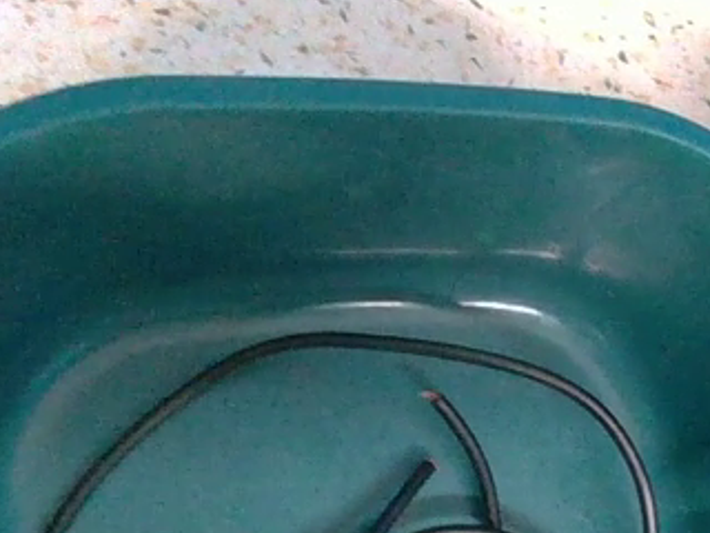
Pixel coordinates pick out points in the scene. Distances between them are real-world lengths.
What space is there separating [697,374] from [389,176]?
78mm

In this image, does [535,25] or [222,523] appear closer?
[222,523]

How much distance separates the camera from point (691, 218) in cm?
15.6

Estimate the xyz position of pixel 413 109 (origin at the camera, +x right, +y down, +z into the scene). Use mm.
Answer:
(10, -24, 137)

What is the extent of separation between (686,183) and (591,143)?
0.020 m

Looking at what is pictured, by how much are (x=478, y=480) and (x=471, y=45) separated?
0.112m

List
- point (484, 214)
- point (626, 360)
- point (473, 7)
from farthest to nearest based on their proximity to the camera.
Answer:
point (473, 7), point (626, 360), point (484, 214)

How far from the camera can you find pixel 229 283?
0.175 meters

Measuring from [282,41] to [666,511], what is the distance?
0.460ft

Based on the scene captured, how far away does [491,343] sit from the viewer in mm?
187

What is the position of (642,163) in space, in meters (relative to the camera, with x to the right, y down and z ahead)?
(0.051, -0.018, 0.150)

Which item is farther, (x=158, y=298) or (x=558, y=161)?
(x=158, y=298)

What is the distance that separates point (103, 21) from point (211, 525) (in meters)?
0.114

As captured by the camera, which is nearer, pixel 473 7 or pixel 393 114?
pixel 393 114

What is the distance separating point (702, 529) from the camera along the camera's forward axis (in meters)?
0.173

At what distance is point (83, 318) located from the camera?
16.7 centimetres

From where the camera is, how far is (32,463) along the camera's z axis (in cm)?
16.2

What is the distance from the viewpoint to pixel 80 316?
0.545 feet

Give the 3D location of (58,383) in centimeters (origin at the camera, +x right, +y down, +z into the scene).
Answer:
(-5.4, 2.2, 16.6)

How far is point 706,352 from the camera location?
16.9cm

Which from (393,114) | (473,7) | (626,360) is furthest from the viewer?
(473,7)

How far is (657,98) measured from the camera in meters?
0.234

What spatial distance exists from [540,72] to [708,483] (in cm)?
11.4
